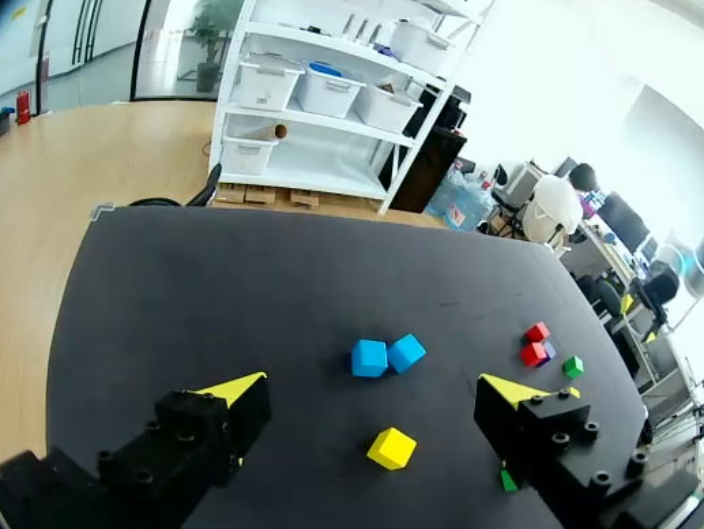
is the blue cube at x=368, y=352 thinner than 7 centimeters across
Return a boolean.
=> True
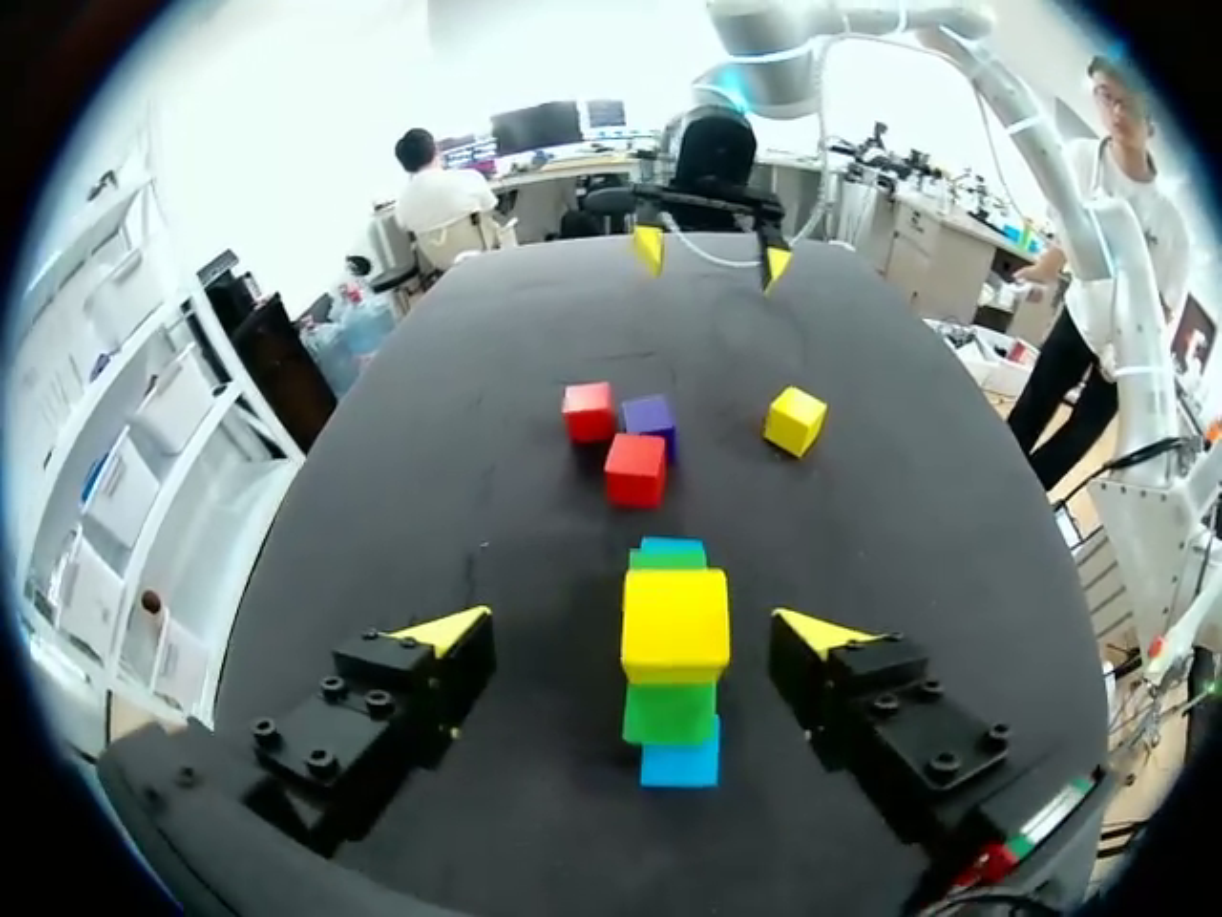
is the red cube at x=634, y=469 thinner than 7 centimeters across
Return a boolean.
=> True
